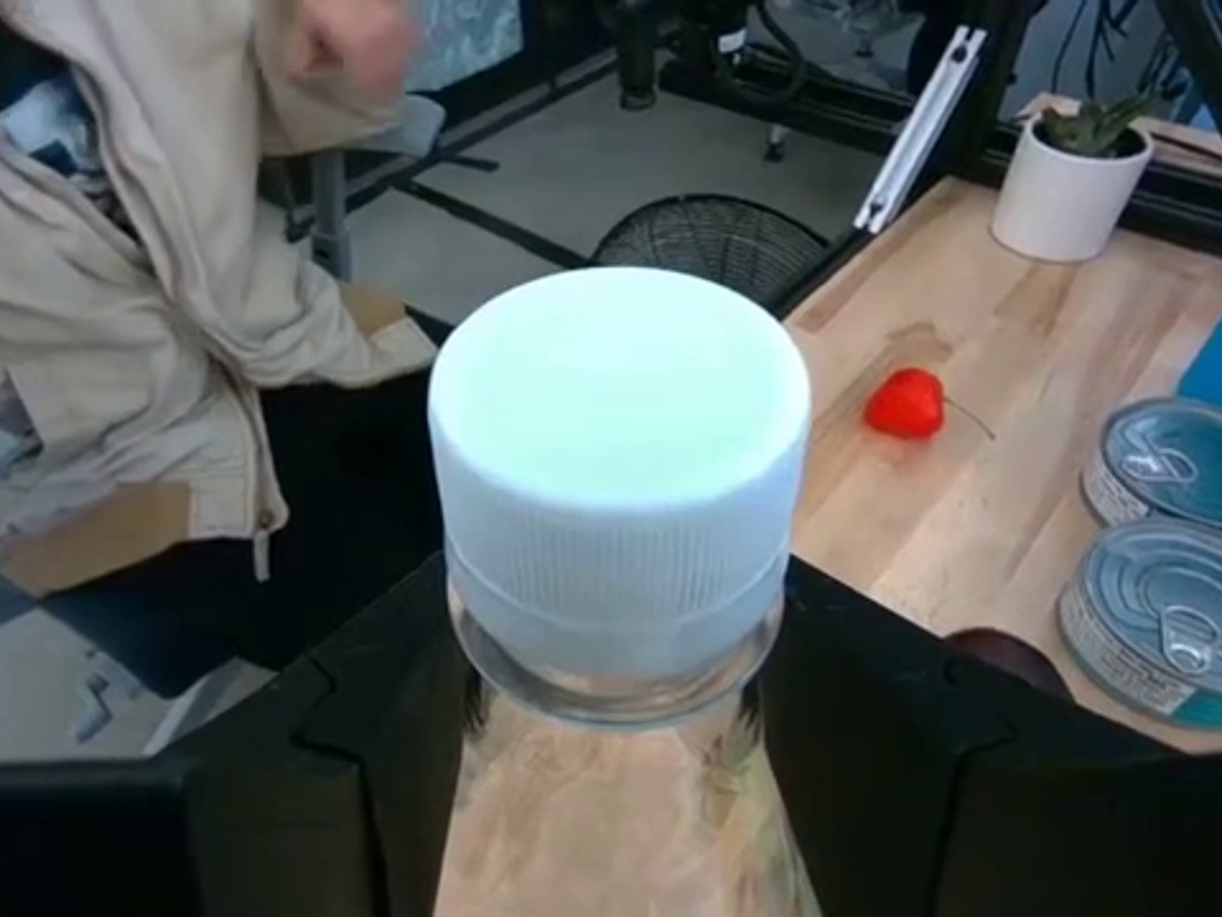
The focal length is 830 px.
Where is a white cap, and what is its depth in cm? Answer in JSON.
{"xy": [617, 393], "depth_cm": 6.3}
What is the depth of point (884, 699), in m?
0.07
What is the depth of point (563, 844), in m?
0.09
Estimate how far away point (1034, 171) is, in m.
0.54
